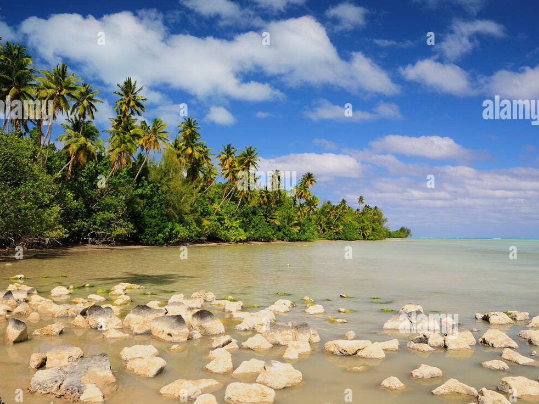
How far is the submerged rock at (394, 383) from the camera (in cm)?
576.6
